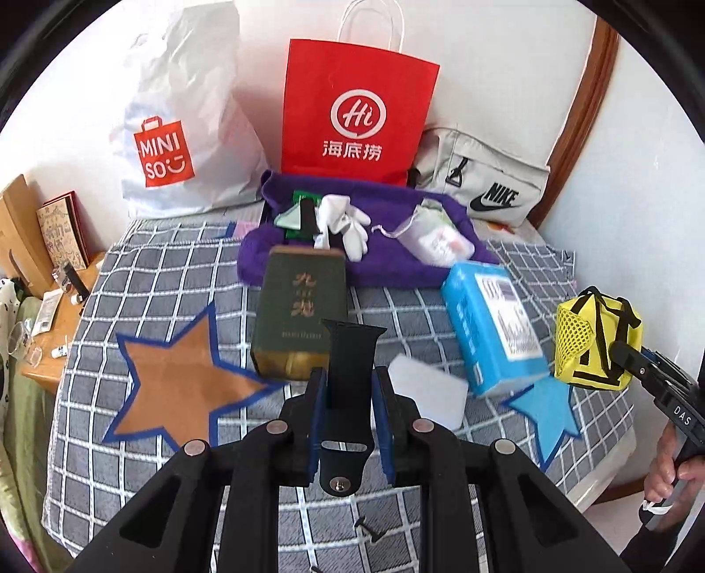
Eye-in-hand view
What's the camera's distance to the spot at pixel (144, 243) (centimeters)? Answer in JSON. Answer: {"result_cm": 30.7}
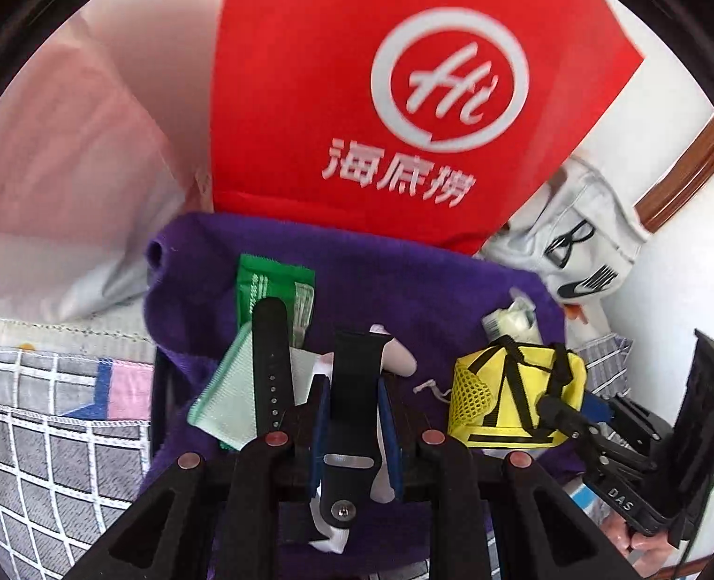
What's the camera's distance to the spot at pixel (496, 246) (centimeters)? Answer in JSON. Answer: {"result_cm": 28.6}
